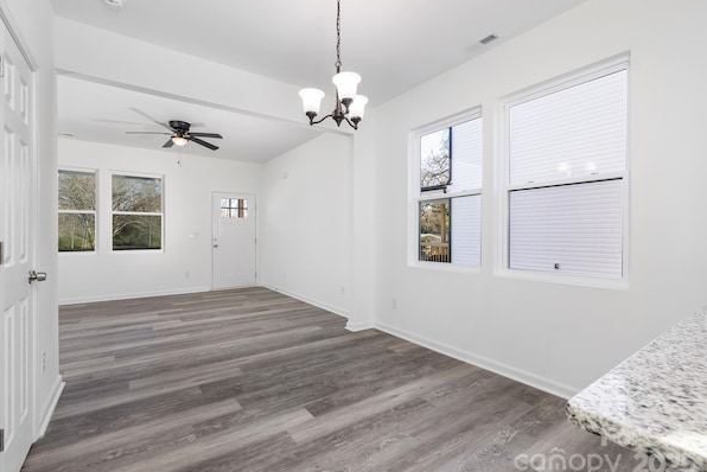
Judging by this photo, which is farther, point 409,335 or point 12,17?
point 409,335

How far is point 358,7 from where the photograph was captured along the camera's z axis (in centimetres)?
237

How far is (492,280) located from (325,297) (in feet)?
9.72

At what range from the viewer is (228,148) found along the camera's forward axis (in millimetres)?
6114

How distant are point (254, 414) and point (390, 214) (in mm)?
2595

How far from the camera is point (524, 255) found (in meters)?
2.83

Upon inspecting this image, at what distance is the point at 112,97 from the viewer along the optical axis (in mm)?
3801

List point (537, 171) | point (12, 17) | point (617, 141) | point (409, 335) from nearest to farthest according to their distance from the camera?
point (12, 17) < point (617, 141) < point (537, 171) < point (409, 335)

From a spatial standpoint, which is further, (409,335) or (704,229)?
(409,335)

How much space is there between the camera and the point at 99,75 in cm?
258

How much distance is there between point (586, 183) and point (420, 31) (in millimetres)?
1711

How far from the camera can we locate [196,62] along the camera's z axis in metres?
3.03

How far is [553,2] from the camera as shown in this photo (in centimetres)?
239

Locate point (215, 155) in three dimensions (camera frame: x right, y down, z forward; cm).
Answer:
(-283, -163, 670)

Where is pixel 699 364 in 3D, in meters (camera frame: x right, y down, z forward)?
(0.67, 0.25, 0.66)

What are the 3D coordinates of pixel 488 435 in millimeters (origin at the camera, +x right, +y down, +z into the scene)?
(793, 1182, 1960)

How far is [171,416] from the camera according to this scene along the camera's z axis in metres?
2.12

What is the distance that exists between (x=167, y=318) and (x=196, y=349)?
1.55 meters

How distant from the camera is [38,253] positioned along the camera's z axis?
6.39ft

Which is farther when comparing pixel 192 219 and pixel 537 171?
pixel 192 219

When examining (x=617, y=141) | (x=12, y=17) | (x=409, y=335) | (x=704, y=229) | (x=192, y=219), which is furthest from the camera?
(x=192, y=219)

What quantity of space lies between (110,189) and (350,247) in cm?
469

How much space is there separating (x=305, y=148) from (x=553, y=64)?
4066 mm
